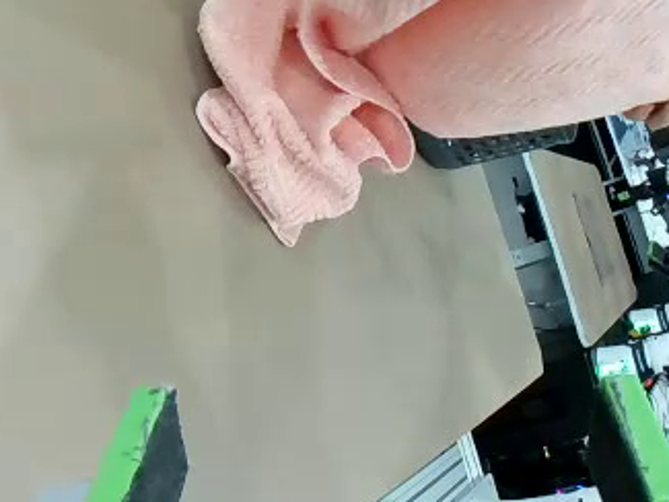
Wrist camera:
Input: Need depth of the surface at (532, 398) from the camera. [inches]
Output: Somewhere near 82.7 inches.
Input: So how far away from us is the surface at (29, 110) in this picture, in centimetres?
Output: 45.3 centimetres from the camera.
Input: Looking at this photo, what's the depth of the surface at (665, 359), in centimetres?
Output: Its depth is about 196.6 centimetres.
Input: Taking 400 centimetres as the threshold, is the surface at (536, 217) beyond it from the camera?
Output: no
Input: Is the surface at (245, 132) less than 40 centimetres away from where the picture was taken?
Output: no
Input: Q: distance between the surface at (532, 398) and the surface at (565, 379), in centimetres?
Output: It's about 12.3 centimetres.
